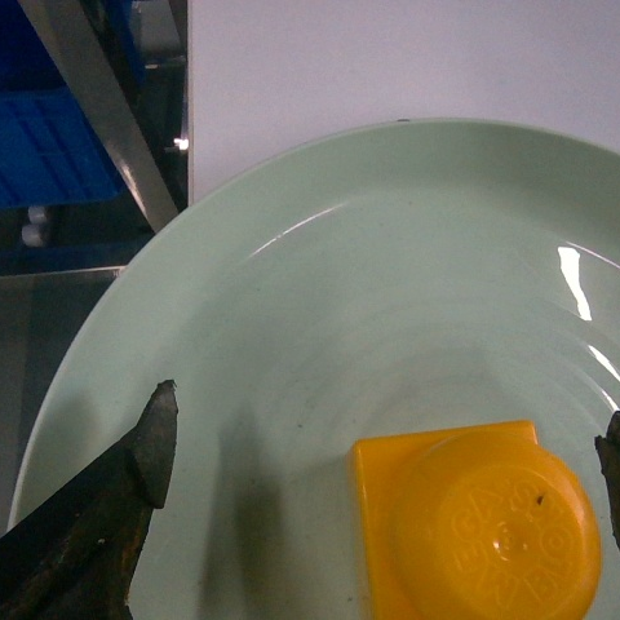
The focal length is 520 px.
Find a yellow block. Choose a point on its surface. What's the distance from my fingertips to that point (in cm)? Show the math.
Where the fingertips would meet: at (383, 439), depth ≈ 10.0 cm
Yellow block: at (479, 530), depth ≈ 7.6 cm
Forward = object depth − fingertip depth = 7.6 − 10.0 = -2.4 cm
Right of the fingertips ≈ 1.2 cm
Down from the fingertips ≈ 0.8 cm
Straight-line distance = √(forward² + right² + down²) = √((-2.4)² + 1.2² + 0.8²) = 2.8 cm
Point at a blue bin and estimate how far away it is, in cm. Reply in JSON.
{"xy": [4, 136], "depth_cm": 56.2}
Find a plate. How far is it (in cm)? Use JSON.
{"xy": [425, 274], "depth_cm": 14.2}
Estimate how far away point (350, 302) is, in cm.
13.9
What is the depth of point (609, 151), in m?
0.131
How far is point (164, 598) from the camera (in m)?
0.108
